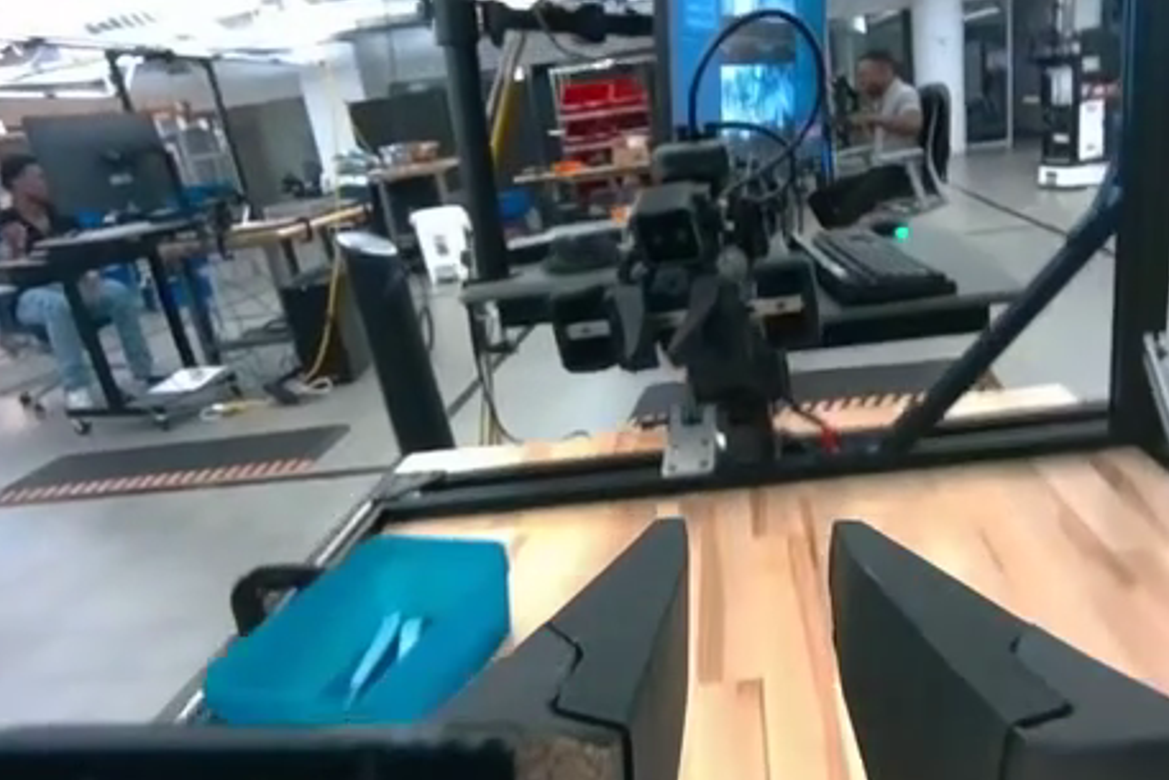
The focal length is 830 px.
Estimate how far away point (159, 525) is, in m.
2.983
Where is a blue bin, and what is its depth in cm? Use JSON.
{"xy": [418, 579], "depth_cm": 64.4}
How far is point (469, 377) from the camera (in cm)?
407.0
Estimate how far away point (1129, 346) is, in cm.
73.4
